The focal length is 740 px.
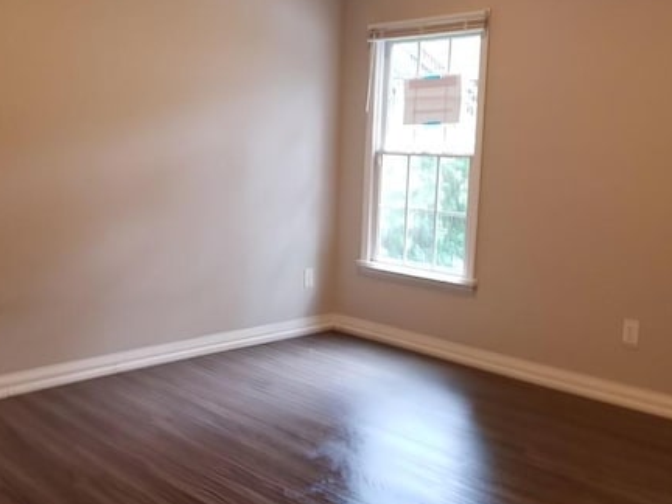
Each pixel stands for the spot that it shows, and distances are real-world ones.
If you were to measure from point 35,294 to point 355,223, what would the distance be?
7.19ft

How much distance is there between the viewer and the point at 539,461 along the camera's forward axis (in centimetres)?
310

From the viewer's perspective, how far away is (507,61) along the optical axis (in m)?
4.17

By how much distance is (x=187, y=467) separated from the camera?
2860 millimetres

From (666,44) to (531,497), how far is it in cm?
223

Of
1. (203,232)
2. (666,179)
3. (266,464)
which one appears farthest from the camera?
(203,232)

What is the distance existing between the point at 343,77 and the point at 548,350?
2.21 meters

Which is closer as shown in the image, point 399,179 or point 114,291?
point 114,291

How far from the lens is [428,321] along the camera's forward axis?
4648 millimetres

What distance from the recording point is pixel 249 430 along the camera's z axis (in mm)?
3271

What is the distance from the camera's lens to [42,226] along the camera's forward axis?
3.61 meters

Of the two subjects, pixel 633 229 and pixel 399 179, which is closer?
pixel 633 229

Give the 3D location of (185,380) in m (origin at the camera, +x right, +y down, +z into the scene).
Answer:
(-0.80, 0.69, 3.90)

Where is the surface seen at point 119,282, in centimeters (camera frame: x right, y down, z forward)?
(-119, 17, 396)

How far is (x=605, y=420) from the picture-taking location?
3.62m

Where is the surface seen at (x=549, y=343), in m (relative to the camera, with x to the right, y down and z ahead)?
(1.16, 0.50, 4.13)

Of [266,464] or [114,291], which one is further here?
[114,291]

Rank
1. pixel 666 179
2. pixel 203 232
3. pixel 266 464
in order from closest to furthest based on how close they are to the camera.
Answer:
pixel 266 464
pixel 666 179
pixel 203 232

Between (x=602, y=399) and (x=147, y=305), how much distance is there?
2482 mm

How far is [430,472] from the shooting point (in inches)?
116

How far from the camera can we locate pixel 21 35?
3436 mm

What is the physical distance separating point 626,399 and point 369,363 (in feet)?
4.49

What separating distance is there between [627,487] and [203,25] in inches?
123
